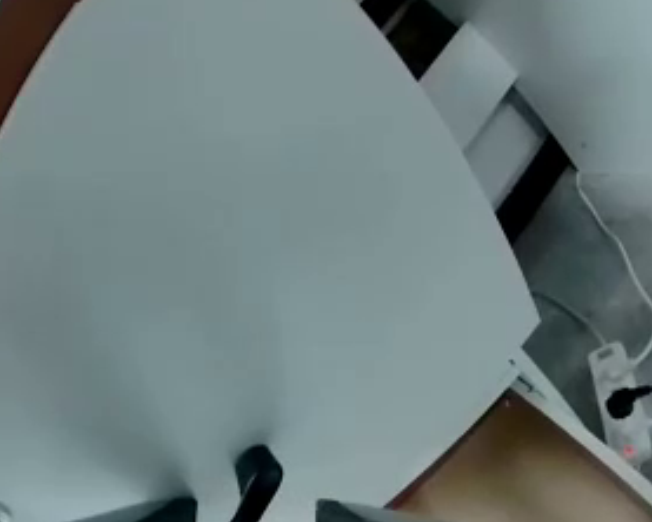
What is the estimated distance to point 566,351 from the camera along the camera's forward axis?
569mm

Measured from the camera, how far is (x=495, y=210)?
859mm

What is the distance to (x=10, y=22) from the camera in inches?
5.62

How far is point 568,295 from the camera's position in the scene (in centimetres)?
64.6

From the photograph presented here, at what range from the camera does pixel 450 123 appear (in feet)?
2.286

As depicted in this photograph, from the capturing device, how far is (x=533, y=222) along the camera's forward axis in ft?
2.848

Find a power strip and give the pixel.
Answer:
(631, 426)

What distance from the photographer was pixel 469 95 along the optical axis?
69.3cm

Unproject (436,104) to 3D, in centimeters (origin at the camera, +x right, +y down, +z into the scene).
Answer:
(21.7, -30.1, 68.4)

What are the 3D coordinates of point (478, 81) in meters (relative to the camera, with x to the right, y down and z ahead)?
(0.311, -0.360, 0.691)

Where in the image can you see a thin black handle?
(248, 509)

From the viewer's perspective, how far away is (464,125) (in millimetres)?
703
